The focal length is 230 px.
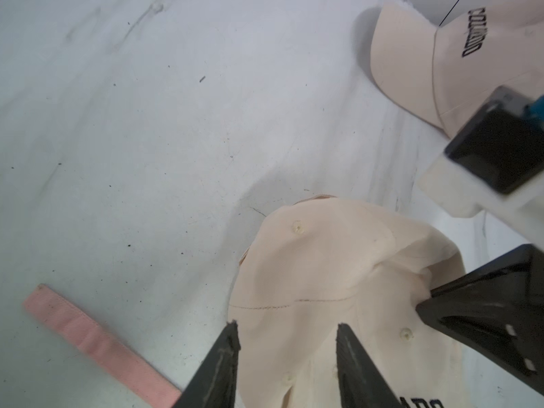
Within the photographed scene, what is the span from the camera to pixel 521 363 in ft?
0.395

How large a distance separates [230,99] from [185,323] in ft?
0.640

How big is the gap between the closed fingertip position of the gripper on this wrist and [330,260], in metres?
0.046

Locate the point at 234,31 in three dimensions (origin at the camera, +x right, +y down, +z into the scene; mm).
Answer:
(-40, -181, 259)

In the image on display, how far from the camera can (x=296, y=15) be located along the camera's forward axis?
0.280 m

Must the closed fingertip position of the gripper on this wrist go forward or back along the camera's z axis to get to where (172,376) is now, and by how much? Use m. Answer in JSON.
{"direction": "forward", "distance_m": 0.072}

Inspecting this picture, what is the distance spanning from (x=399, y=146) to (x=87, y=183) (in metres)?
0.301

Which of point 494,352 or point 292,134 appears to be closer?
point 494,352

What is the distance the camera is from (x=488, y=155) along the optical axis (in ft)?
0.283

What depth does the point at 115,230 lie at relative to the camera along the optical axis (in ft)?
0.616

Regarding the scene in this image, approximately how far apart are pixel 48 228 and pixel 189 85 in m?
0.162

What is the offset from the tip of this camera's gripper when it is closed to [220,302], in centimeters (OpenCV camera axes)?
(-4.6, 2.2, 8.9)

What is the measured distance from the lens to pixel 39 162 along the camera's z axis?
0.635 ft

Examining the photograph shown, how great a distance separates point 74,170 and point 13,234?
5.7 cm

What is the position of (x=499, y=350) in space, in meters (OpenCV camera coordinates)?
(0.137, 0.083, 0.129)

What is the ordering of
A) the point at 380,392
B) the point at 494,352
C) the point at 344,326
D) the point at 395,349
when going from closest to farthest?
1. the point at 380,392
2. the point at 344,326
3. the point at 494,352
4. the point at 395,349

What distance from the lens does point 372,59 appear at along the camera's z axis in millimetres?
278

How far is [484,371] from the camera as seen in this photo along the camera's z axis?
0.196 m

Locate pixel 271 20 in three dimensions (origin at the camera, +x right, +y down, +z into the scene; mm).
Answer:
(1, -203, 271)

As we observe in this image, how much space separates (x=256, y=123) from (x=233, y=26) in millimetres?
118

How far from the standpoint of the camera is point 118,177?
0.652ft

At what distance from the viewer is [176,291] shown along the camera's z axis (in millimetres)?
182

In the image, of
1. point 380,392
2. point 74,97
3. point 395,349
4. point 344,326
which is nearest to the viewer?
point 380,392

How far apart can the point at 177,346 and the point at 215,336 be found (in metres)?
0.027

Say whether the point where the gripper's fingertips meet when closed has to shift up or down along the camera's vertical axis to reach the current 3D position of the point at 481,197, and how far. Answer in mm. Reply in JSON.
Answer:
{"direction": "up", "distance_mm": 53}

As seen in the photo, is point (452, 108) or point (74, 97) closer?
point (74, 97)

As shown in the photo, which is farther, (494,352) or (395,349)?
(395,349)
